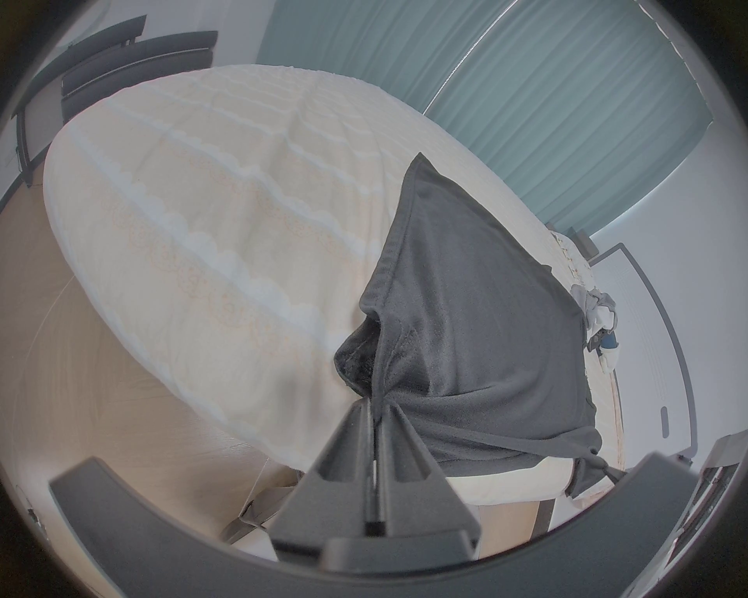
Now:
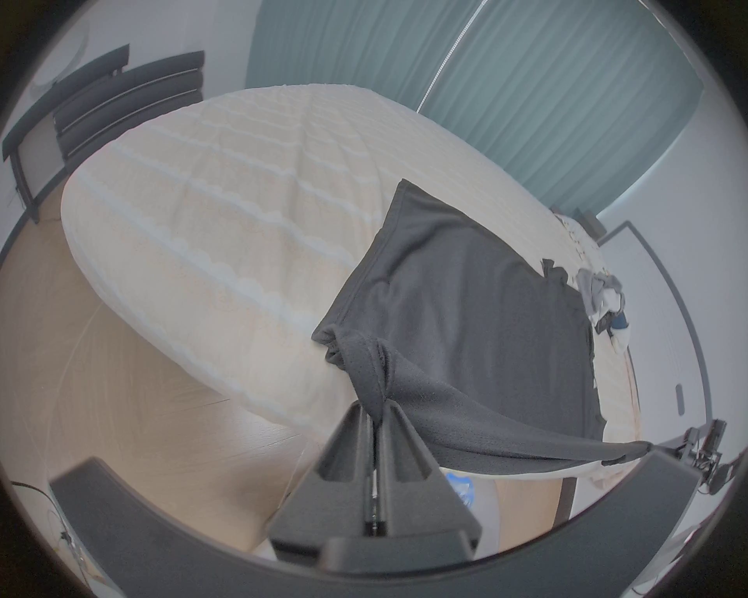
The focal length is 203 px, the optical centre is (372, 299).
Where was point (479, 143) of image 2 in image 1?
[480, 153]
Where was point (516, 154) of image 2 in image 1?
[516, 168]
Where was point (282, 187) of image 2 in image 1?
[268, 145]
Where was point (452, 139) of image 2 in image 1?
[455, 143]
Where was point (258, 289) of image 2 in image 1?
[211, 247]
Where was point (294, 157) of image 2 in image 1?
[289, 121]
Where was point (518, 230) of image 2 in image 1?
[518, 236]
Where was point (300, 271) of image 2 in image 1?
[270, 232]
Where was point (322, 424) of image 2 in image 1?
[277, 441]
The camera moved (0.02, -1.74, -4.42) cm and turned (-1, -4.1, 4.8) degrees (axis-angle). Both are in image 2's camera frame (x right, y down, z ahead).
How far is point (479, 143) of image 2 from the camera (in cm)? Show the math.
In image 1: (480, 153)
Lens distortion: too large to triangulate
Depth by eye ≈ 114.5 cm
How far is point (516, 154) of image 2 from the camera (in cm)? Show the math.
In image 1: (516, 168)
Lens distortion: too large to triangulate
Depth by eye ≈ 109.3 cm
